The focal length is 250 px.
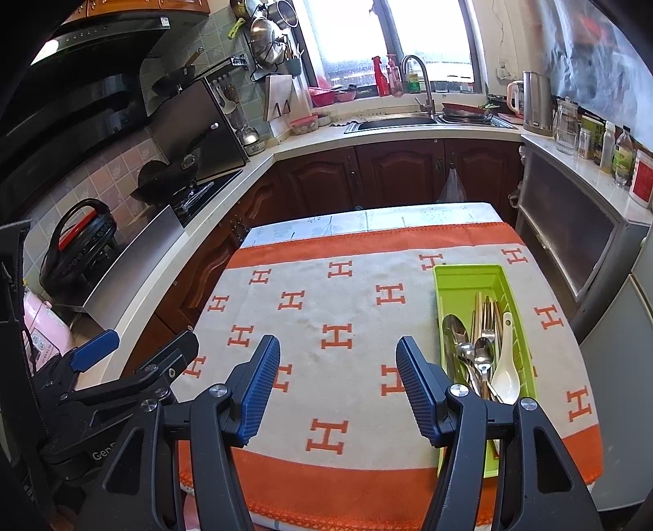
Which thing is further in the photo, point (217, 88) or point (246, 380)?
point (217, 88)

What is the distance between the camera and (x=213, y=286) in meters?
0.653

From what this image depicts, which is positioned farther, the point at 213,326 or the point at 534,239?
the point at 534,239

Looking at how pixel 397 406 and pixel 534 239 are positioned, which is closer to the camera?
pixel 397 406

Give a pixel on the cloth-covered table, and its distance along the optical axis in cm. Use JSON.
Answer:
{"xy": [327, 294], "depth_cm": 43.8}

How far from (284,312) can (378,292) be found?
16.5 centimetres

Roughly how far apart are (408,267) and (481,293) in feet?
0.460

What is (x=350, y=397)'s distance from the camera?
0.298 meters

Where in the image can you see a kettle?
(537, 102)

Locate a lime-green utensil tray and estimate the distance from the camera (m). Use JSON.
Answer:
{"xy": [457, 280], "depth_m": 0.369}

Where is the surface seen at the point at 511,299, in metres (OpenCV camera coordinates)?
(0.246, 0.026, 0.293)

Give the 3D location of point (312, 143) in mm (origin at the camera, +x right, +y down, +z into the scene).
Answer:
(-105, -568, 926)

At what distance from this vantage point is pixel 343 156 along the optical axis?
0.938 meters

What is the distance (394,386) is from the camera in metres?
0.296

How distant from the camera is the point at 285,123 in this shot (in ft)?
3.739

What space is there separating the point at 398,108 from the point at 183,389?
156.8 centimetres

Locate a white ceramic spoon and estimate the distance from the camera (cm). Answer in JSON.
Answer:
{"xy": [506, 376], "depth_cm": 24.4}

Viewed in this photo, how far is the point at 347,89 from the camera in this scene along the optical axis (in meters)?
1.164

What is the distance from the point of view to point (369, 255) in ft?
1.591

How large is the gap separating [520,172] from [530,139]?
0.201 metres

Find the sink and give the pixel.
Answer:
[400, 121]

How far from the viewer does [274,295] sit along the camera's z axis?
18.28 inches
